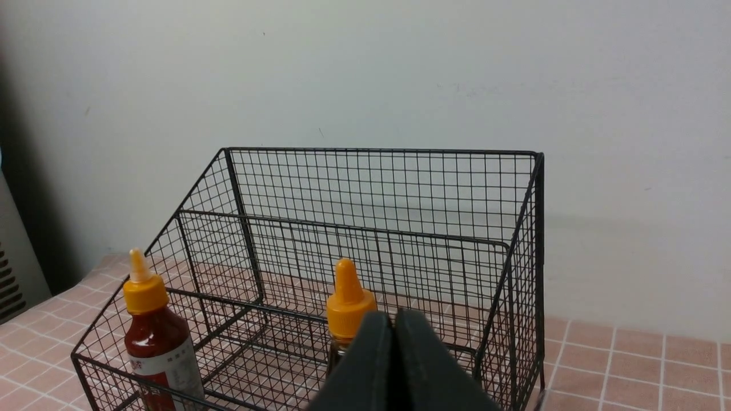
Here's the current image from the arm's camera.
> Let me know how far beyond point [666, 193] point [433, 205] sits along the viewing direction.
10.8 cm
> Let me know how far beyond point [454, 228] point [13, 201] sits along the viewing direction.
45.4 cm
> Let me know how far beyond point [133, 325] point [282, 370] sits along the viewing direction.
15.1 cm
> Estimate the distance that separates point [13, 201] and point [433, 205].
94.6 cm
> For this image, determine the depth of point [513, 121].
56.2 cm
